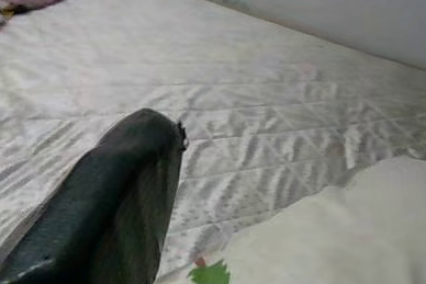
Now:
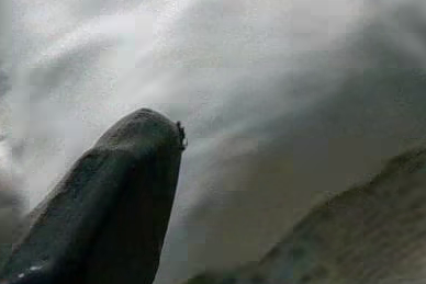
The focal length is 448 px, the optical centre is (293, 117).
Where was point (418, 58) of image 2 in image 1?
out of view
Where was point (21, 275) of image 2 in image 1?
on the gripper
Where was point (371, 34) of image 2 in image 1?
out of view
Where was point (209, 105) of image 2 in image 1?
out of view
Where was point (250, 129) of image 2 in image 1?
out of view
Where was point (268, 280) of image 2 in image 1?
out of view
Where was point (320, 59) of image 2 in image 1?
out of view
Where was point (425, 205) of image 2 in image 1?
out of view
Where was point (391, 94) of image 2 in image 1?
out of view
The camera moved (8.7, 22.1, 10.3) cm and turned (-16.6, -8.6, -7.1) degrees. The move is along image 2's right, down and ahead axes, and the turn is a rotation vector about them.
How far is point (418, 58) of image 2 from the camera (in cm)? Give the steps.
Match in image 1: out of view, so can't triangulate
Depth ≈ 23.4 cm
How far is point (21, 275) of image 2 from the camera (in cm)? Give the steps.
Match in image 1: it moves with the camera, so can't triangulate
Depth ≈ 5.4 cm
